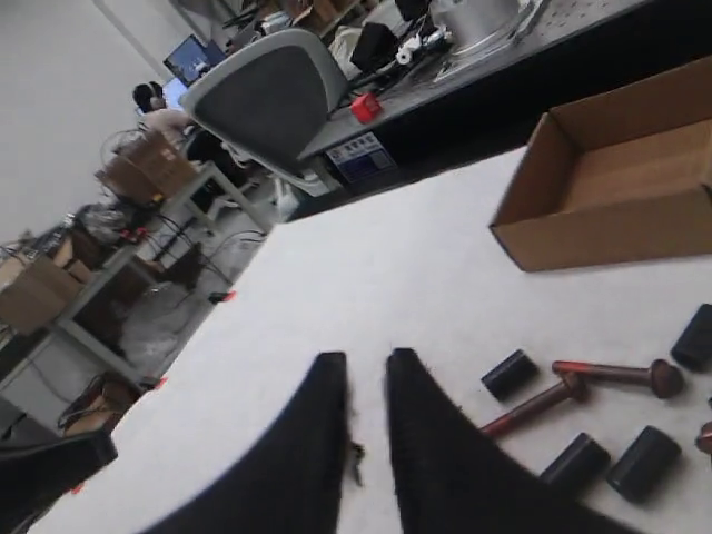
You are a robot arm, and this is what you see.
Q1. In this photo, does the point at (406, 267) lie less than 1 m from the point the shot was taken from?
A1. Yes.

Q2. In this photo, does the point at (58, 108) lie less than 1.9 m from the point the shot was taken from?
A2. No.

Q3. In this photo, does the point at (61, 329) lie less than 0.9 m from the point the shot was taken from?
A3. No.

Q4. In this photo, does the point at (631, 35) lie less than 0.89 m from the point the shot was taken from?
A4. Yes.

Q5. In this photo, does the point at (495, 246) lie less than 0.34 m from the point the shot was taken from?
A5. No.

Q6. In this photo, does the point at (591, 344) lie less than 0.16 m from the point the shot was taken from?
A6. No.

